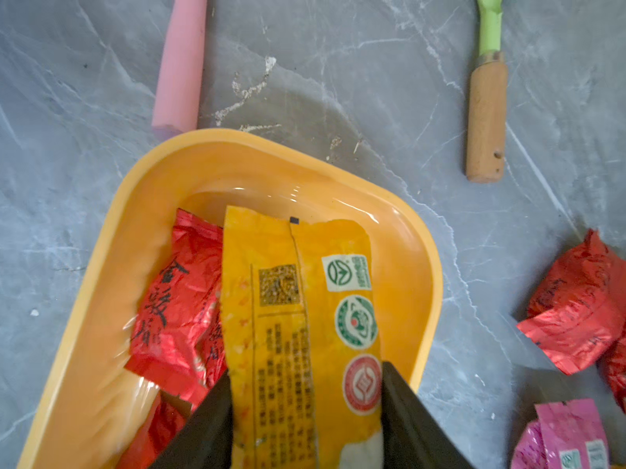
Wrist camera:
1. How much distance lies between the storage box at pixel (x=408, y=243) and the yellow tea bag at pixel (x=294, y=309), point to point?
3.6 in.
2. ok so the yellow tea bag at pixel (x=294, y=309) and the point at (x=410, y=83), which one is further away from the camera in this shot
The point at (x=410, y=83).
3. How far is the point at (x=248, y=121) located from the point at (x=190, y=271)?
4.1 in.
4. So how far away from us is the point at (x=248, y=121) in this picture?
7.2 in.
5. From the point at (x=82, y=219), how far is the point at (x=554, y=412)?
14.2 in.
6. From where this photo was taken, how far away is the storage box at pixel (x=408, y=243)?
5.8 in.
7. Looking at this photo, what's the depth of the point at (x=82, y=219)?
6.6 in.
